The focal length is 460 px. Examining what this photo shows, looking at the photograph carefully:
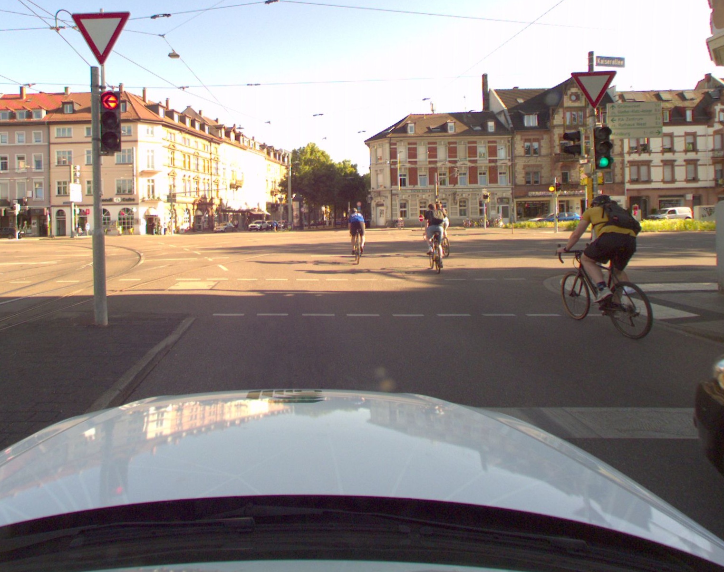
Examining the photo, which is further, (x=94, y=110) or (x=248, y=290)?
(x=248, y=290)

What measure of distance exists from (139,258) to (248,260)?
4.55 meters

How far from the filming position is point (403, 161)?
5740 centimetres

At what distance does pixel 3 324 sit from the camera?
575 cm

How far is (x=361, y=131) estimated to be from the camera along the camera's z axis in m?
22.1

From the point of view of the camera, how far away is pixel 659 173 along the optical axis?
63.1 meters

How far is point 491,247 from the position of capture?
66.4 ft

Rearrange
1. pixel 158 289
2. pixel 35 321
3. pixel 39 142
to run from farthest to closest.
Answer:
pixel 39 142, pixel 158 289, pixel 35 321

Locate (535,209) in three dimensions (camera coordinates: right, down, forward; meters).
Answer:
(21.93, -10.12, 64.50)

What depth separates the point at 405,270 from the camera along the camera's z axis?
12715 millimetres

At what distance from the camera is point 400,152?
2274 inches

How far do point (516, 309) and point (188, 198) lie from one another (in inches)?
2430

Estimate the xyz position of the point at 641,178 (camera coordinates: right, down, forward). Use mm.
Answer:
(33830, -13580, 63026)

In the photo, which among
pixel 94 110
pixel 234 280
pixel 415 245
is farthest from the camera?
pixel 415 245

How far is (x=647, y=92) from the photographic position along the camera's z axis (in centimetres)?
6443

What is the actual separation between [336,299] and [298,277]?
9.56 feet

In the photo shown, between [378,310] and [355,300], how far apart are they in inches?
30.5

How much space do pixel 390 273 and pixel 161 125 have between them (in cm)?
5281

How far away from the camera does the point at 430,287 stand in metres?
9.94

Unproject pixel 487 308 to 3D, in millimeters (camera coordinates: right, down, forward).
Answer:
(1926, 308, 8055)

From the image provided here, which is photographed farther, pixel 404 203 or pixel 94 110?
pixel 404 203

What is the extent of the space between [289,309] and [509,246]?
15358 mm
